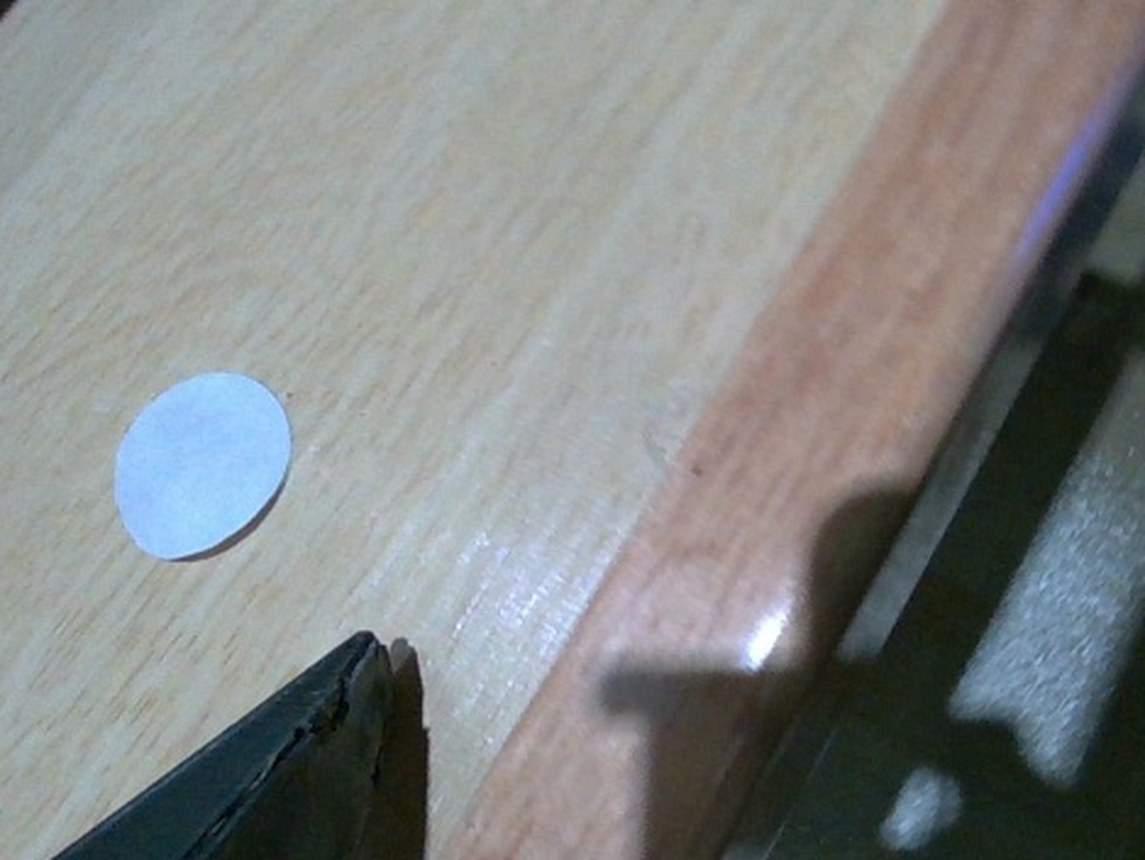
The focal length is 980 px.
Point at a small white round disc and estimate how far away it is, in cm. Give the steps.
Position in the image: (203, 455)
Opposite edges: (130, 532), (270, 392)
Span in the image = √((270 − 130)² + (532 − 392)²) = 198 px
Physical span ≈ 2.4 cm
Depth = focal length × physical span / span in the image = 980 × 2.4 / 198 = 11.9 cm
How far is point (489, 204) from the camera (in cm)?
12.6
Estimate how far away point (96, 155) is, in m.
0.147
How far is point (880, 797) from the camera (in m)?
0.670
